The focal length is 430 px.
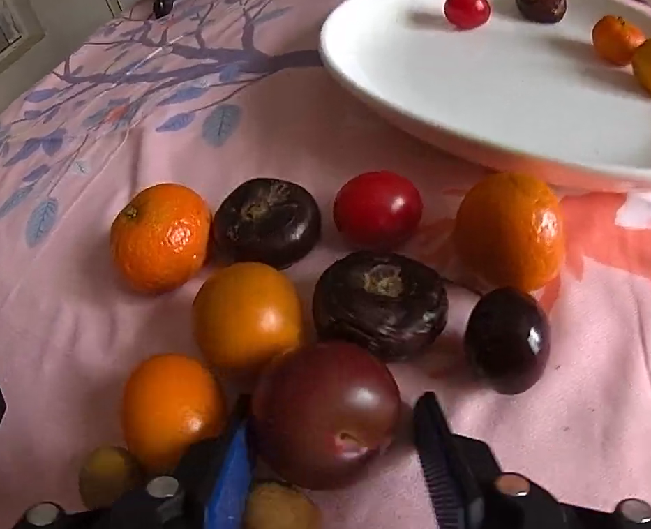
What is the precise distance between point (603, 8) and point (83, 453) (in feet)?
1.363

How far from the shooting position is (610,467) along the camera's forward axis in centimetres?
9.8

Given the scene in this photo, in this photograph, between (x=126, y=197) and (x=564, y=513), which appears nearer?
(x=564, y=513)

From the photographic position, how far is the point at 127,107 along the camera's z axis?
291 mm

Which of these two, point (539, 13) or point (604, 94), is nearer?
point (604, 94)

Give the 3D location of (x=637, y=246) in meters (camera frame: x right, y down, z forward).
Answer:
(0.127, -0.010, 0.142)

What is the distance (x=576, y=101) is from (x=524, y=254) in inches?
5.45

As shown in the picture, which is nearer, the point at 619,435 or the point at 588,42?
the point at 619,435

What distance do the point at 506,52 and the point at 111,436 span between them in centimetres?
29.3

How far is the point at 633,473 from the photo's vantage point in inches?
3.71

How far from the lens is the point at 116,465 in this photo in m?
0.103

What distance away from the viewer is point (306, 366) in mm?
104

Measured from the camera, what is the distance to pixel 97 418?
0.454 ft

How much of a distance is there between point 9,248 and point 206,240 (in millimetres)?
164

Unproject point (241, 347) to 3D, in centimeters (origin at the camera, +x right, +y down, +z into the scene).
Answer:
(-2.5, 2.4, 12.1)

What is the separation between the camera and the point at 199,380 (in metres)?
0.116

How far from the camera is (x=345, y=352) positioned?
0.350 ft

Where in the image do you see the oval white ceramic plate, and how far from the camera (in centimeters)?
(486, 114), 19.6 centimeters
